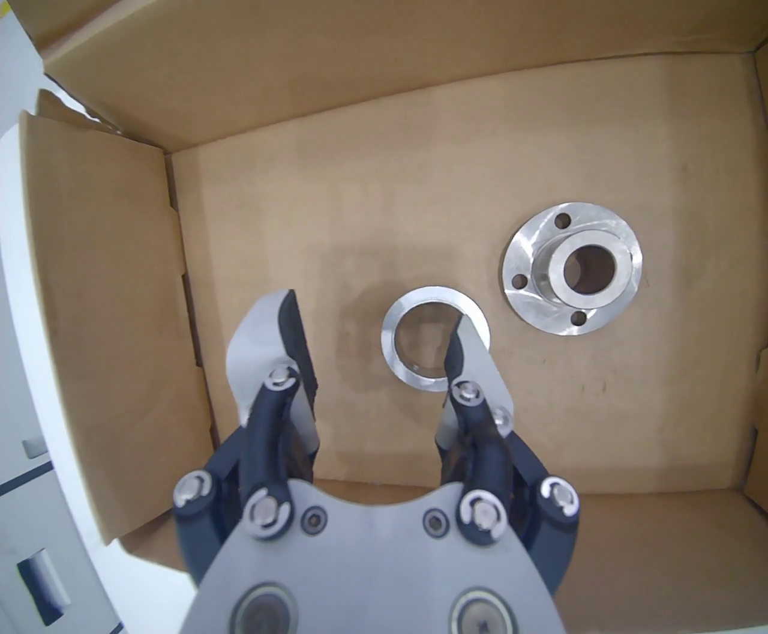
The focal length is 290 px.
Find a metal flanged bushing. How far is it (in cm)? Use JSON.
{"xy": [566, 251], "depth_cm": 10.4}
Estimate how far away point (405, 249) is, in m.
0.139
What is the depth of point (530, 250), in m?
0.121
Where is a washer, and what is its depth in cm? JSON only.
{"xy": [414, 298], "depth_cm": 12.8}
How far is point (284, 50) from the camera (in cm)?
10.9
